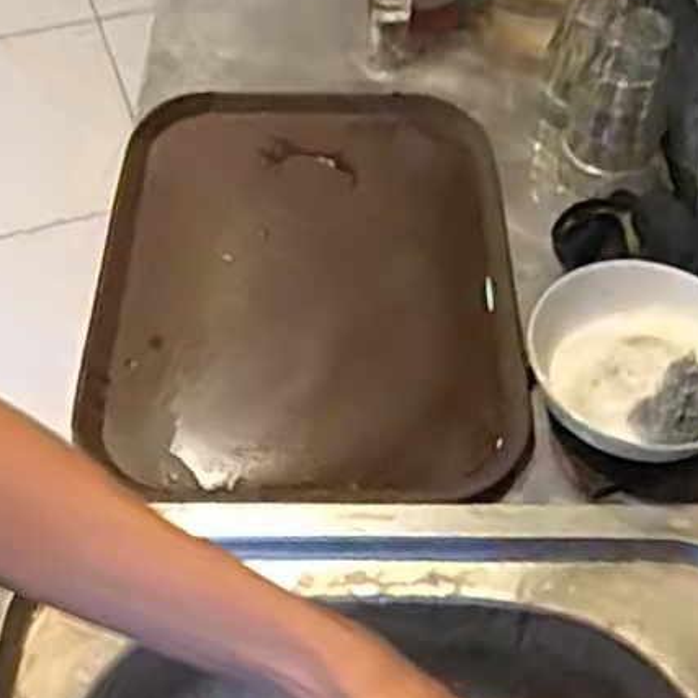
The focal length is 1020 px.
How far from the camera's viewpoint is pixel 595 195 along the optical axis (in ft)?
2.688

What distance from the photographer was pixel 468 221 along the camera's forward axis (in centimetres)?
82.3

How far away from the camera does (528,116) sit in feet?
2.828

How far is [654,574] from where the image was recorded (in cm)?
61.7

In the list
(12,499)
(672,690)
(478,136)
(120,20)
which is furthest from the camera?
(120,20)

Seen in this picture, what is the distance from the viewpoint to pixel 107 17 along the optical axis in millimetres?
2123

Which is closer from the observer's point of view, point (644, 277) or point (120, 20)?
point (644, 277)

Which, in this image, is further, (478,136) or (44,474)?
(478,136)

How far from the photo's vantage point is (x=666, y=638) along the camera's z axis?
604 millimetres

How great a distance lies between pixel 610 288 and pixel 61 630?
41.5cm

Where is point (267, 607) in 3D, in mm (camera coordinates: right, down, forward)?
(-32, 102, 407)

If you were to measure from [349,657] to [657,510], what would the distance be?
29.2 cm

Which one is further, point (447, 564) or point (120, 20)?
point (120, 20)

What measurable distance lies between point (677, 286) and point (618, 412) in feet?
0.323

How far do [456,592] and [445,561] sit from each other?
0.020 metres

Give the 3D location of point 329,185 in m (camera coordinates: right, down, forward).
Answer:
(-0.016, -0.137, 0.847)

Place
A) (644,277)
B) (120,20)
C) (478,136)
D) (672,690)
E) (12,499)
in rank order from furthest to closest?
1. (120,20)
2. (478,136)
3. (644,277)
4. (672,690)
5. (12,499)

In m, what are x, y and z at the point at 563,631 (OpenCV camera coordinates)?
(0.127, 0.167, 0.611)

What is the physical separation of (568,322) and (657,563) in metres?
0.173

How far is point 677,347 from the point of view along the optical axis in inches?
27.17

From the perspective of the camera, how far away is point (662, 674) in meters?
0.584

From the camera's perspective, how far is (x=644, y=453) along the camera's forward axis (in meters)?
0.629

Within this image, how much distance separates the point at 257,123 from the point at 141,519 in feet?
1.719
